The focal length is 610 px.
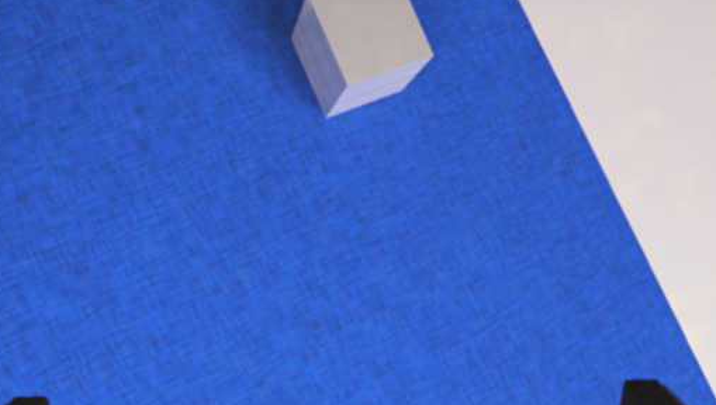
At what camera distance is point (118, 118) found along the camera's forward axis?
1.188ft

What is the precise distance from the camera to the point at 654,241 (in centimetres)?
44.9

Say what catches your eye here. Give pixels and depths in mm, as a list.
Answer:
- block (359,41): 351 mm

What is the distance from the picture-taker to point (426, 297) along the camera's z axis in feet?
1.287

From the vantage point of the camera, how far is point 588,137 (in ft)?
1.476

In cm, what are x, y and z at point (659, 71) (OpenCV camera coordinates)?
(22.7, -9.8, 47.7)

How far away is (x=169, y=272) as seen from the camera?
13.90 inches

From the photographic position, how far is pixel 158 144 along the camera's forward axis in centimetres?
36.6

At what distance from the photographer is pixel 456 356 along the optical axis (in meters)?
0.390

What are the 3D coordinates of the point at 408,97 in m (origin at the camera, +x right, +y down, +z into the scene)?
(0.034, -0.069, 0.415)

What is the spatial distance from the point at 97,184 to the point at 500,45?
0.284 metres

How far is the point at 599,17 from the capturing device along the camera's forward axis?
472 mm
